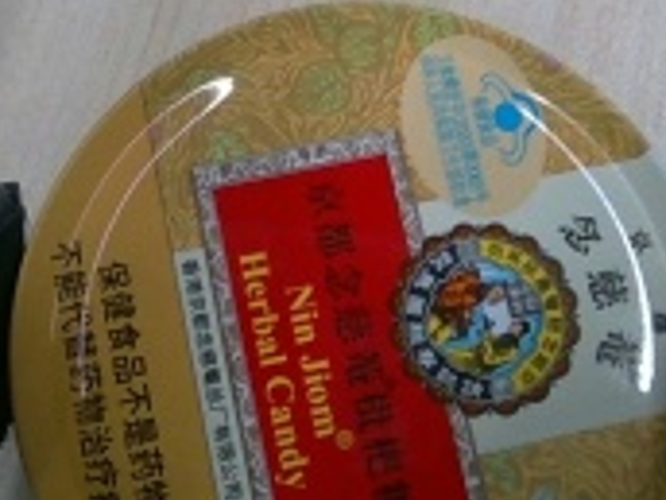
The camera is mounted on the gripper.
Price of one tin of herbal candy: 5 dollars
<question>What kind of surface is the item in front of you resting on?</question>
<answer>A pale, light-coloured surface</answer>
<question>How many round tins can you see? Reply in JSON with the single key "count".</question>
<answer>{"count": 1}</answer>
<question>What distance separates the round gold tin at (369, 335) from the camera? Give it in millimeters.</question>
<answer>83 mm</answer>
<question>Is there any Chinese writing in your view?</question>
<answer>Yes, there is.</answer>
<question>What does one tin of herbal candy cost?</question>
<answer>One tin of herbal candy costs 5 dollars.</answer>
